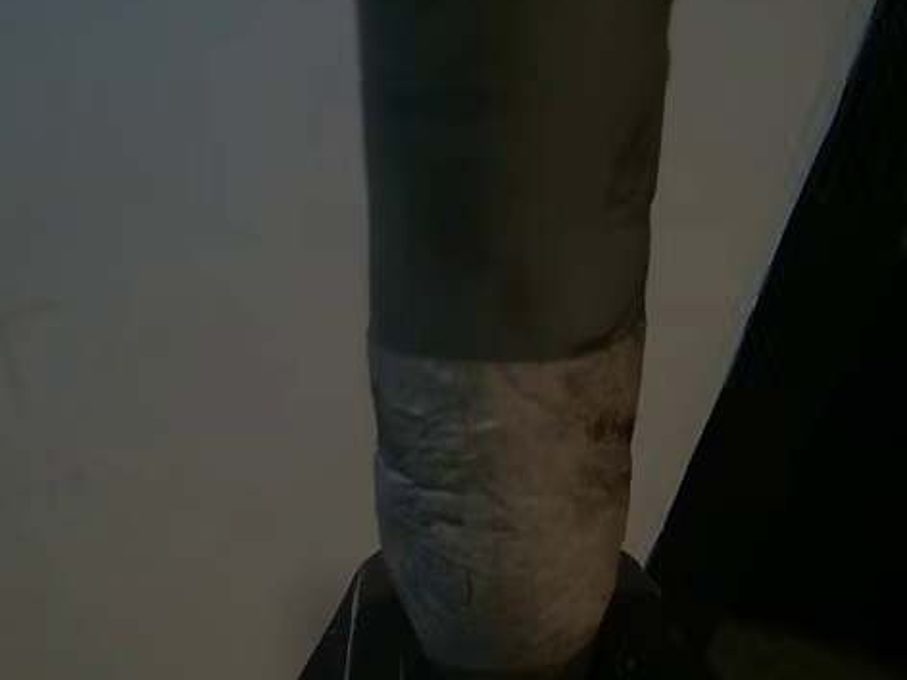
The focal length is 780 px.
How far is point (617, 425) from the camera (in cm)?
6.3
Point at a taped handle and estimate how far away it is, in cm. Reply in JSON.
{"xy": [510, 477], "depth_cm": 6.1}
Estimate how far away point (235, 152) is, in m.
0.28
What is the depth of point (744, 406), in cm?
27.7
